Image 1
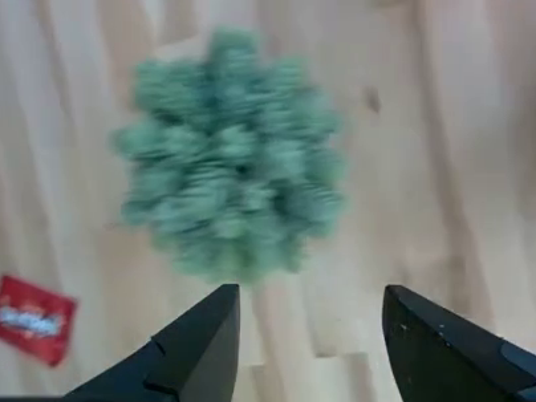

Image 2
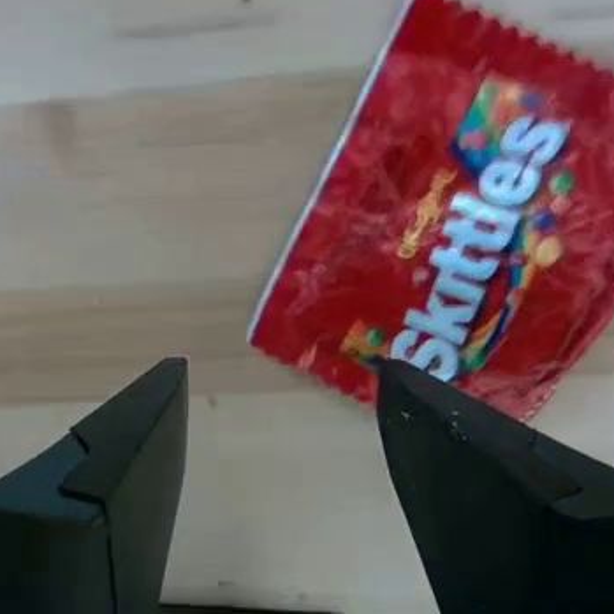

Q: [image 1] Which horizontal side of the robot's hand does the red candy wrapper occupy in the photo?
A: left
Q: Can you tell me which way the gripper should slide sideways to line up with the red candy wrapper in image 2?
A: right
